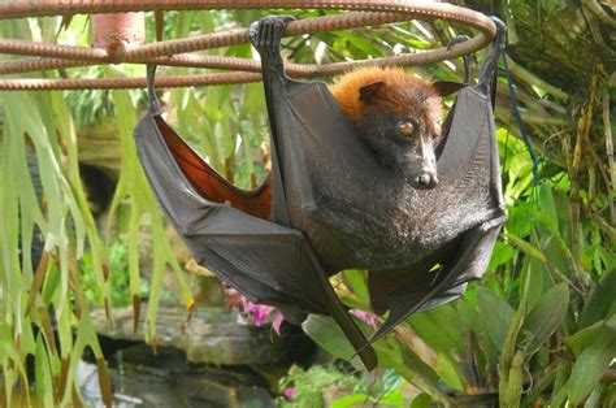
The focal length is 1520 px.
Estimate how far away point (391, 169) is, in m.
1.083
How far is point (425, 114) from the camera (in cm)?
108.9
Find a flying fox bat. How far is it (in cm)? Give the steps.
Location: (341, 198)
Edge pixels: (154, 190), (502, 200)
Size in pixels = sqrt((502 - 154)^2 + (200 - 190)^2) = 348 px
Actual size ≈ 25.0 cm
Distance = focal length * actual size / size in pixels = 1520 * 25.0 / 348 = 109.2 cm
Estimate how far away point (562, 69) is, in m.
1.435
